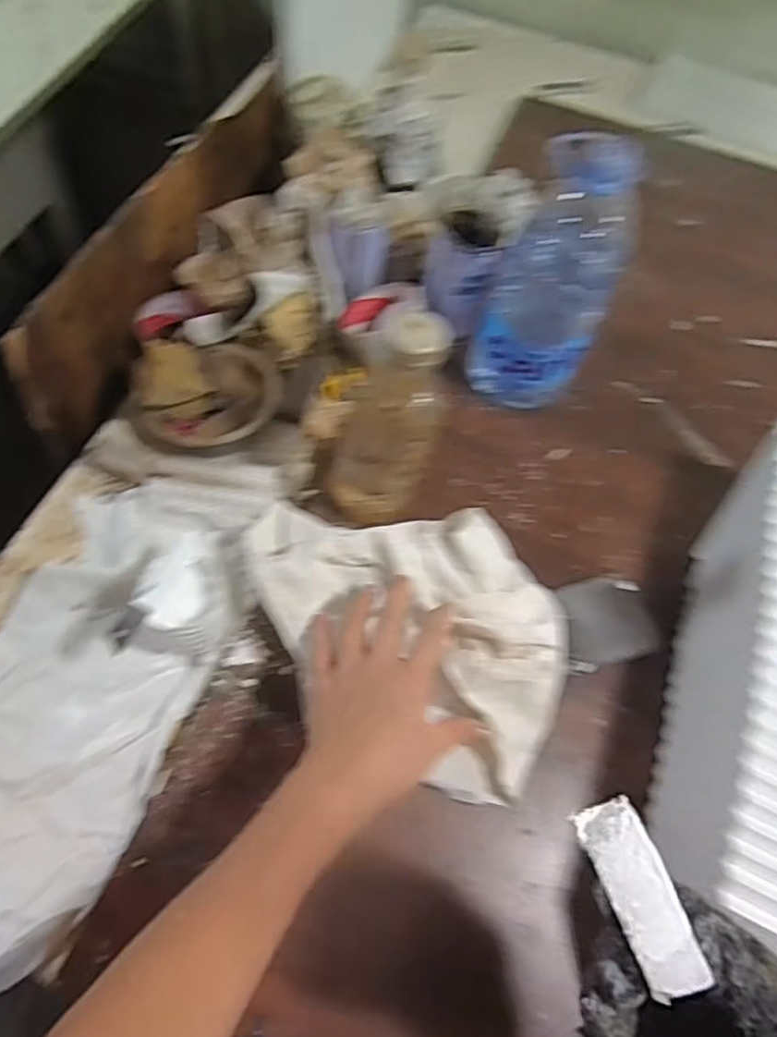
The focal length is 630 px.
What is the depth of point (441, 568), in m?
0.486
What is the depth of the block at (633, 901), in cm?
27.4
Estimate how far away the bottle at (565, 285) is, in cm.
57.0
